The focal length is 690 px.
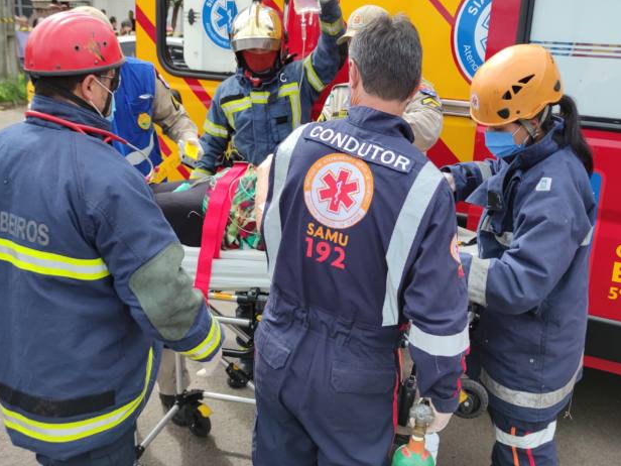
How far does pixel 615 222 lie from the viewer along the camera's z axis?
3.08 meters

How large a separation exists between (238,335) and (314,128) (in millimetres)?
1626

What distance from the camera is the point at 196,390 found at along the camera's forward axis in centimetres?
330

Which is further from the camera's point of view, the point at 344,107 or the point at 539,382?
the point at 344,107

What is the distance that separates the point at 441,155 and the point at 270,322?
6.49 feet

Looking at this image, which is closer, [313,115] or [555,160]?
[555,160]

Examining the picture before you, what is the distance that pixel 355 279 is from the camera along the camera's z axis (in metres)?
1.79

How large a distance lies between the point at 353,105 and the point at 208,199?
875 mm

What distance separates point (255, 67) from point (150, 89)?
0.57m

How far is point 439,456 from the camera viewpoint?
327 centimetres

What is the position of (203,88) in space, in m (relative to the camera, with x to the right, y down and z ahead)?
(-0.74, -1.00, 4.76)

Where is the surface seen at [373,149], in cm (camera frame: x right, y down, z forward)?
(16, -21, 176)

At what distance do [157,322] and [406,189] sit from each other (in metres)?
0.75

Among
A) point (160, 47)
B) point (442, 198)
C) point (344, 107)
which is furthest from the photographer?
point (160, 47)

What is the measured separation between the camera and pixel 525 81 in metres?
2.27

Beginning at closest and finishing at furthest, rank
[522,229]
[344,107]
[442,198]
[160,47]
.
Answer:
[442,198] < [522,229] < [344,107] < [160,47]

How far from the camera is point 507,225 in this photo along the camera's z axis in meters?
2.48

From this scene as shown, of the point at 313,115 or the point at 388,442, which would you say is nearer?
the point at 388,442

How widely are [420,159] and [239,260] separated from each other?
94cm

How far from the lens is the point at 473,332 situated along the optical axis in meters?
2.57

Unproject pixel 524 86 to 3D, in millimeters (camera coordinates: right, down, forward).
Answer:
(710, -486, 2265)

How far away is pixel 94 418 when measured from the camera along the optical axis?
196 cm

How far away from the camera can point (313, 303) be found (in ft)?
6.17
